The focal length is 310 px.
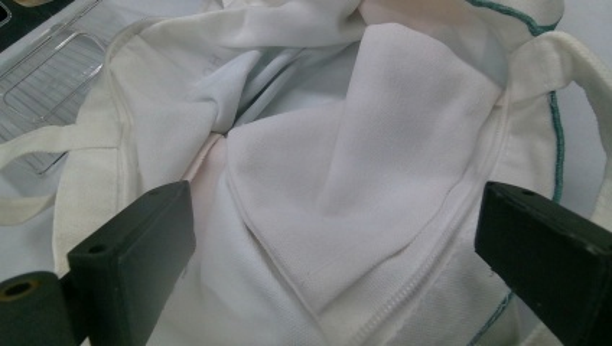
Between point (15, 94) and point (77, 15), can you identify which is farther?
point (77, 15)

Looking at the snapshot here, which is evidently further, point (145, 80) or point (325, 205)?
point (145, 80)

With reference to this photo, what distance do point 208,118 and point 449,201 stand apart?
138mm

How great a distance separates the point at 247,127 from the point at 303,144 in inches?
1.19

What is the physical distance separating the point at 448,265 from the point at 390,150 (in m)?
0.061

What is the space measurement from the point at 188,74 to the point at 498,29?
0.672 feet

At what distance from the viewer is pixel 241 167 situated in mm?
144

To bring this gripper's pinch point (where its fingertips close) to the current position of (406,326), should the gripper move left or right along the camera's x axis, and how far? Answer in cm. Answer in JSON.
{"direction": "right", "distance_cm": 2.4}

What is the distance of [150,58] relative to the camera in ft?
0.729

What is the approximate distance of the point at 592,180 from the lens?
16.4cm

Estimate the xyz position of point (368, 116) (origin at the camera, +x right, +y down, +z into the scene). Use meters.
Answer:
(0.031, -0.028, 0.154)

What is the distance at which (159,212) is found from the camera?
7.3 cm

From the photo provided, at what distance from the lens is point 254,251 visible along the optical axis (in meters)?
0.123

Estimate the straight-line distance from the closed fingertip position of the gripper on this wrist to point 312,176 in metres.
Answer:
0.046

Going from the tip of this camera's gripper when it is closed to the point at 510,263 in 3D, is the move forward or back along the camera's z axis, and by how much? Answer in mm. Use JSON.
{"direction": "back", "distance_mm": 36}

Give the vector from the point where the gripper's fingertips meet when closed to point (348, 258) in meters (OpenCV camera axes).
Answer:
(0.007, 0.025, 0.001)

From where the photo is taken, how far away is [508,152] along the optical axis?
14.2 cm

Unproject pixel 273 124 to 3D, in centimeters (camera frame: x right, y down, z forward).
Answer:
(-1.6, -2.5, 16.1)

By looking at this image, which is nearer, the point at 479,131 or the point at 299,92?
the point at 479,131

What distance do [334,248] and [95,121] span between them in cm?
16.8

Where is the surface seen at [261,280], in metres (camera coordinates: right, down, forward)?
(-0.016, 0.041, 0.118)

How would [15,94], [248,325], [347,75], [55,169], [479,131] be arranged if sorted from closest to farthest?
[248,325]
[479,131]
[347,75]
[55,169]
[15,94]

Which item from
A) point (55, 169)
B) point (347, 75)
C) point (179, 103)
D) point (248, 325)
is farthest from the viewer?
point (55, 169)

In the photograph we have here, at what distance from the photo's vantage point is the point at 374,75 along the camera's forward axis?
0.517ft

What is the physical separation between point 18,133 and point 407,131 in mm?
378

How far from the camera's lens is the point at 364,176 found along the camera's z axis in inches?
5.92

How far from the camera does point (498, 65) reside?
16.1cm
